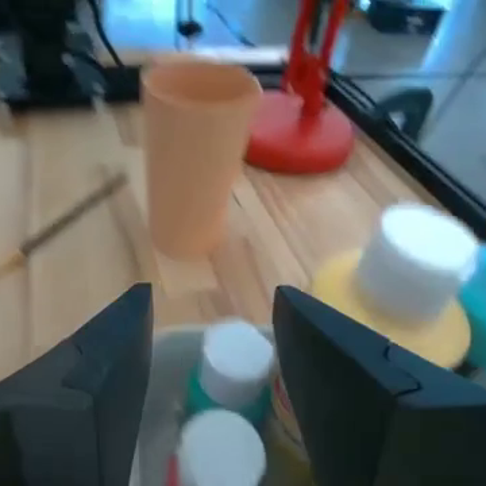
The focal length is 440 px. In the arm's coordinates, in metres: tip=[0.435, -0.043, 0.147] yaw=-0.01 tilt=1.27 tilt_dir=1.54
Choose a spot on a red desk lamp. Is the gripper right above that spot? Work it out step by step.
Red desk lamp: pixel (300, 143)
Where the gripper would land: (200, 429)
Offset right in the image ~ 0.119 m
Offset up in the image ~ 0.338 m
Image right, in the arm's axes = (cos(yaw), sin(yaw)) = (cos(-0.01), sin(-0.01)) = (1.000, -0.010)
Image up, in the arm's axes = (-sin(yaw), cos(yaw)) = (0.010, 1.000)
Move = offset right * image right + offset up * image up = 0.119 * (1.000, -0.010) + 0.338 * (0.010, 1.000) = (0.122, 0.337) m
Goal = tip + move = (0.435, -0.043) + (0.122, 0.337) = (0.557, 0.294) m
Length of the move = sqrt(0.122**2 + 0.337**2) = 0.358 m
Lined up (within 0.02 m)? 0.358 >= 0.02, so no
